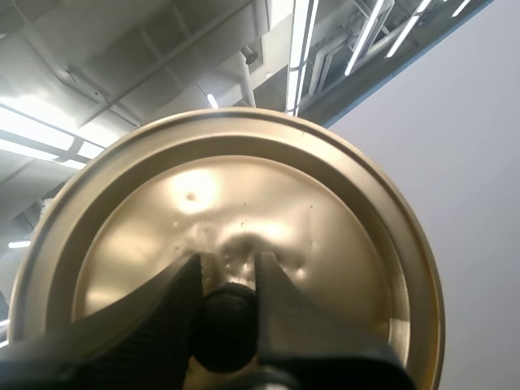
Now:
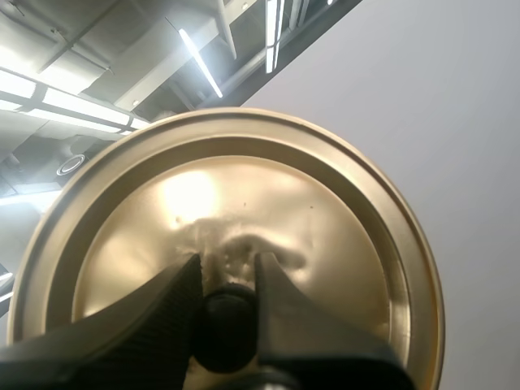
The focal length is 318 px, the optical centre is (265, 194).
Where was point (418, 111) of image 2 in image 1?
[434, 187]
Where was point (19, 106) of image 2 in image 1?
[57, 156]
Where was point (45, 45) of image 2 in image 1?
[87, 105]
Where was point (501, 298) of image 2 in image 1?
out of view
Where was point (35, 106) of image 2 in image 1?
[70, 157]
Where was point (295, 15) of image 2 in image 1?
[314, 83]
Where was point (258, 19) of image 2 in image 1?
[280, 86]
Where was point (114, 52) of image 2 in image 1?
[147, 112]
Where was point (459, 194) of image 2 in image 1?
[478, 269]
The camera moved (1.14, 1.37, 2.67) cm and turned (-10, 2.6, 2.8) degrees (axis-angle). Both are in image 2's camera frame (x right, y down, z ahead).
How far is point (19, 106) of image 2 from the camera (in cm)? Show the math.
In image 1: (57, 156)
Lens distortion: small
Without the rotation = (57, 156) rotated by (10, -2.6, -2.8) degrees = (25, 107)
Parallax in x = 25 - 19 = 6 px, too small to triangulate
Depth by eye ≈ 177.7 cm
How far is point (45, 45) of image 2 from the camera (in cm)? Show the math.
In image 1: (87, 105)
Lens distortion: small
Without the rotation = (87, 105) rotated by (10, -2.6, -2.8) degrees = (49, 48)
Parallax in x = 49 - 45 = 4 px, too small to triangulate
Depth by eye ≈ 179.7 cm
